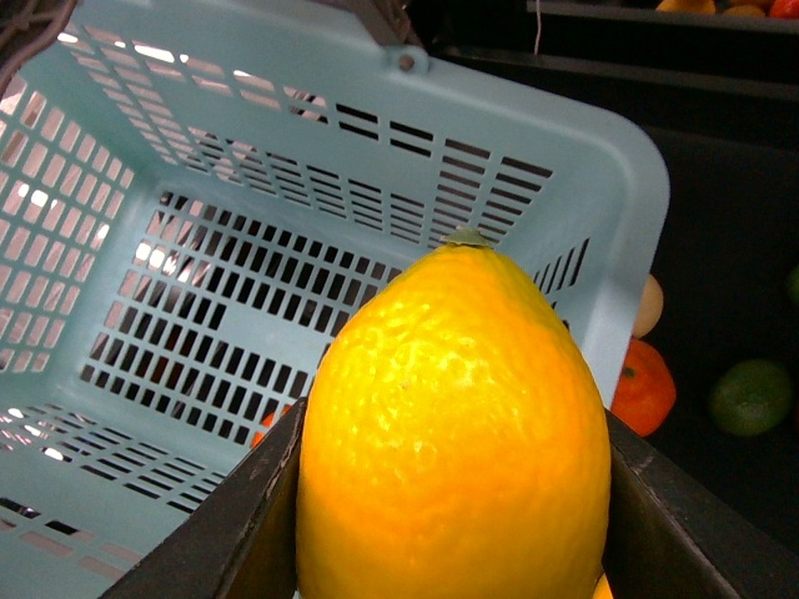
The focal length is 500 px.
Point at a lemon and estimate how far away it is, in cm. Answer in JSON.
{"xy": [456, 452], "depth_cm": 6.8}
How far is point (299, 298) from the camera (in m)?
0.409
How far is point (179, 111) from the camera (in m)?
0.313
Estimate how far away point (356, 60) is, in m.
0.221
